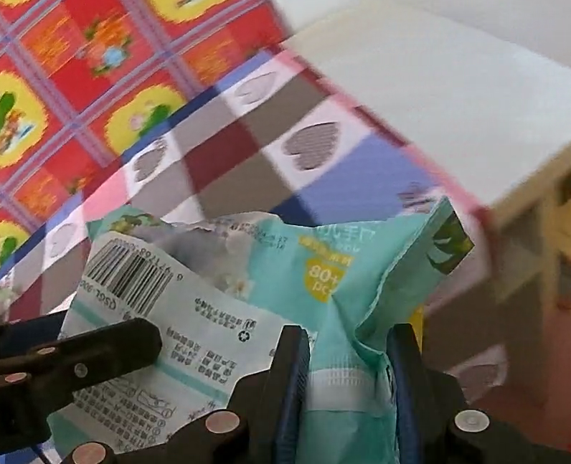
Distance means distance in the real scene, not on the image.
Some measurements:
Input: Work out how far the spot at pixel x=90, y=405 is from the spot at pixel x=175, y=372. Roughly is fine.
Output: 4 cm
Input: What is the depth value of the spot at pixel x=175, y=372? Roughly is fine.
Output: 14 cm
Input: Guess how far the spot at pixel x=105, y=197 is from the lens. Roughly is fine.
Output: 47 cm
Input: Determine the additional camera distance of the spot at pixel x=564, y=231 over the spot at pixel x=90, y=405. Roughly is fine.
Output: 78 cm
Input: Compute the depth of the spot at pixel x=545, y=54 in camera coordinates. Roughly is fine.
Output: 68 cm
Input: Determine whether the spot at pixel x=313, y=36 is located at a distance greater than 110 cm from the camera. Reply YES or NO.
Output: NO
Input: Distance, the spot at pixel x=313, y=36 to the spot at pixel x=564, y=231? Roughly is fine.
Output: 82 cm
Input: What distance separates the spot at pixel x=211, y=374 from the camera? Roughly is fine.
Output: 14 cm
